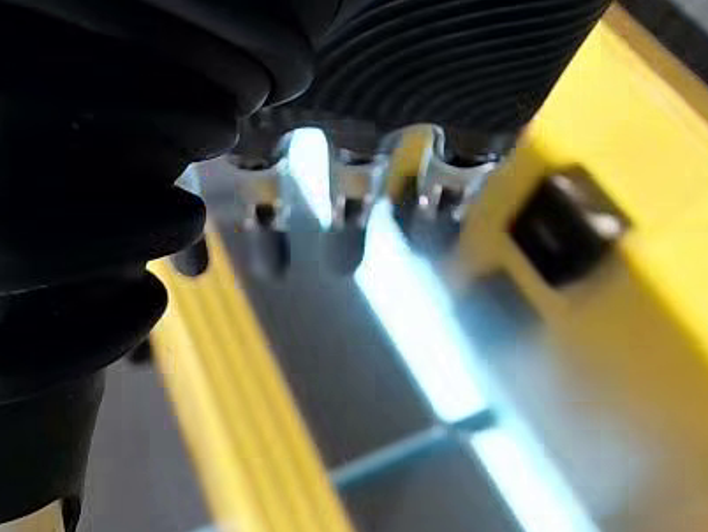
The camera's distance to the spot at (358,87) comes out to 105 mm.
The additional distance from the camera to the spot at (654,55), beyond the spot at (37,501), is 516 mm.
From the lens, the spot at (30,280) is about 47 mm away.
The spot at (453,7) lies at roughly 90 mm from the camera.
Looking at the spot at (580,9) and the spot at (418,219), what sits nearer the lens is the spot at (580,9).
